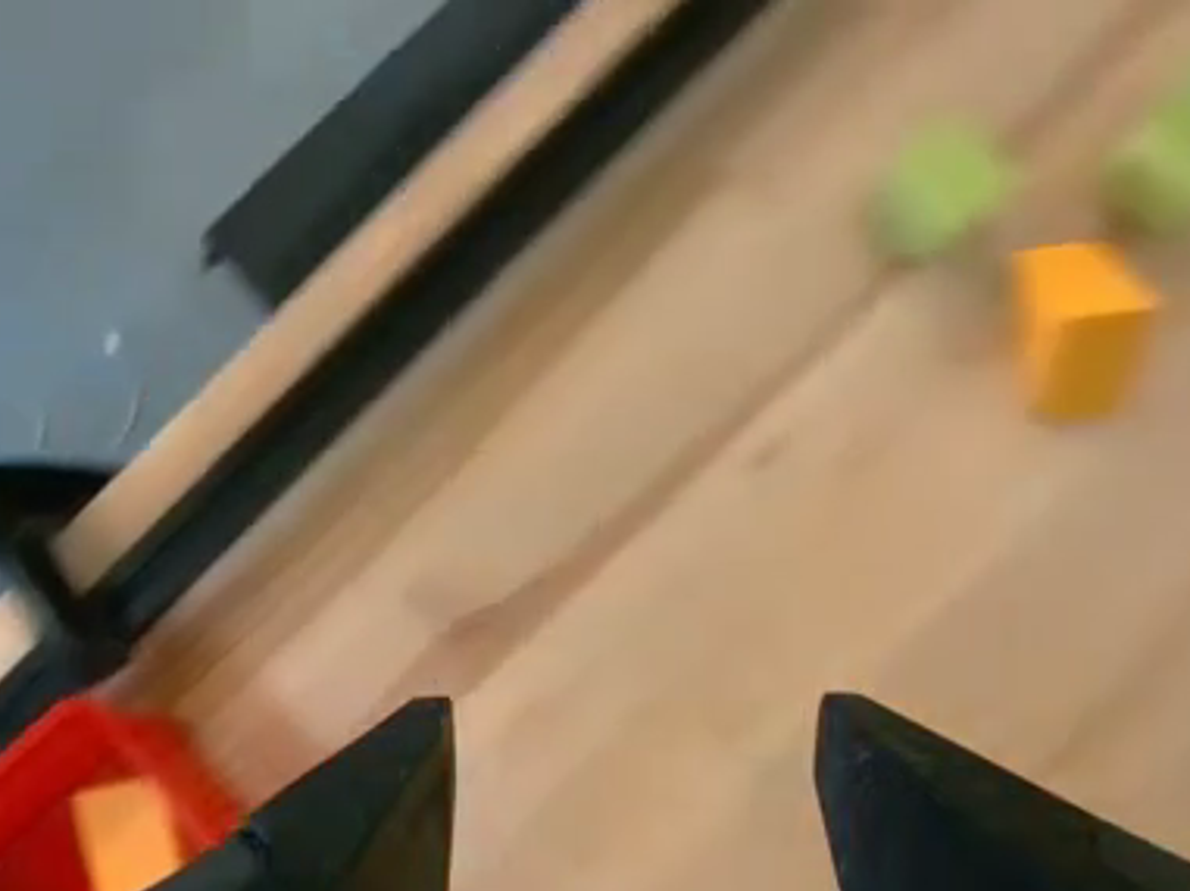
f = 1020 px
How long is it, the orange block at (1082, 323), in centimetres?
5.6
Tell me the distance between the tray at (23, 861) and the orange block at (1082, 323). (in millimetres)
394
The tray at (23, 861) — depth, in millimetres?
354
